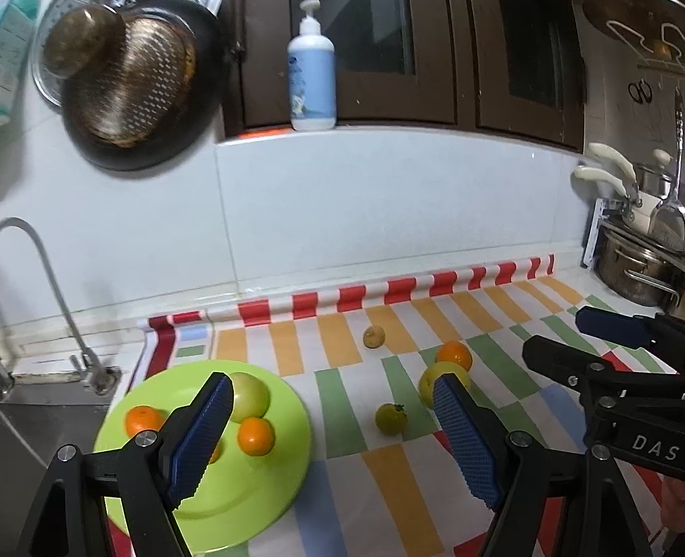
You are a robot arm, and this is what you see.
> When you look at this photo, can you tell me which of the two, the point at (x=576, y=289) or the point at (x=181, y=396), is positioned farther away from the camera that took it? Answer in a sentence.
The point at (x=576, y=289) is further.
> What's the depth of the point at (x=587, y=255) in this frame? Tell me briefly.
Roughly 53.1 centimetres from the viewpoint.
> At what distance from the camera does the point at (x=432, y=379) appear? Answer in a sentence.
The point at (x=432, y=379) sits about 26.4 centimetres away.
> The point at (x=587, y=255) from the point at (x=576, y=289), distance? Tell me briefly.
About 16.4 centimetres.
> camera to the point at (x=101, y=413) distance pls
Answer in a sentence.
It's 27.5 centimetres away.
> Distance of the point at (x=422, y=419) from camera < 40 centimetres?
yes
> the depth at the point at (x=273, y=178)? Tell me briefly.
Estimated at 35.9 centimetres.
